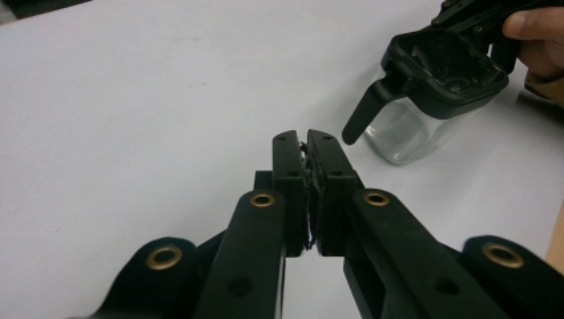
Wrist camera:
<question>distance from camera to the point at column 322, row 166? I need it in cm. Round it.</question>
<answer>9 cm.</answer>
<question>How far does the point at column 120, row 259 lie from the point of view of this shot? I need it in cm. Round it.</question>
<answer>Roughly 18 cm from the viewpoint.</answer>
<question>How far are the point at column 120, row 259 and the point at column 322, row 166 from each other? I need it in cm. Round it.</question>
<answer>Around 16 cm, point to point.</answer>
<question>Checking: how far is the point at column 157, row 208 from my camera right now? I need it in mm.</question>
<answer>Roughly 208 mm from the viewpoint.</answer>
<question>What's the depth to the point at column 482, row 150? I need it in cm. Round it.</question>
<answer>I'd say 30 cm.</answer>
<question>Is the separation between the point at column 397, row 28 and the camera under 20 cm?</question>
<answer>no</answer>
